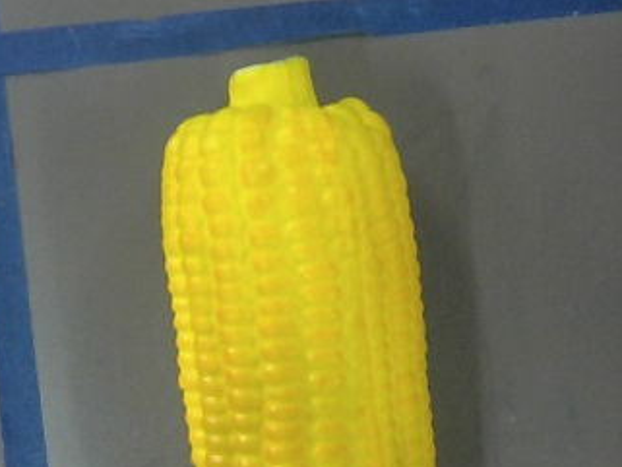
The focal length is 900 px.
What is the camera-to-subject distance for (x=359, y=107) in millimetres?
180

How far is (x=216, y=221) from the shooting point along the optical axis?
16.6 cm

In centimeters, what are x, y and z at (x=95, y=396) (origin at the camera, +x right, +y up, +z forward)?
(-5.0, -3.8, 20.7)

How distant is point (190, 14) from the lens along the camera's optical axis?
20.8 cm

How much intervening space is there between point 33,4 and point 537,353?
0.141 meters

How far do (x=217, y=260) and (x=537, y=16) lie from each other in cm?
9.8

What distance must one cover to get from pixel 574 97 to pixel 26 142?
12.6 cm

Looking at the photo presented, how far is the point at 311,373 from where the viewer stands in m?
0.163

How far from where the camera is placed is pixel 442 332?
21.0cm

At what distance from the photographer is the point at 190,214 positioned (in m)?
0.169

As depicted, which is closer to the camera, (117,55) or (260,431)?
(260,431)

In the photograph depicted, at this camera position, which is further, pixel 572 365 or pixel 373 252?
pixel 572 365

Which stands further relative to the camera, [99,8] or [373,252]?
[99,8]

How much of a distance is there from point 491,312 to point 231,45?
8.6 centimetres

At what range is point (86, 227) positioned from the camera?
207 millimetres

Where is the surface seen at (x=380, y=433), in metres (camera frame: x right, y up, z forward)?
(0.013, -0.037, 0.166)

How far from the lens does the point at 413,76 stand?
210 mm

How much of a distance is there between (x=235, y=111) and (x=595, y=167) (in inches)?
3.52

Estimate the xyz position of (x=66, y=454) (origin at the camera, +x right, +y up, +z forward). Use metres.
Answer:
(-0.057, -0.052, 0.207)

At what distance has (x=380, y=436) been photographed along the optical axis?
166 mm

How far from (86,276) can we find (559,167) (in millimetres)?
112
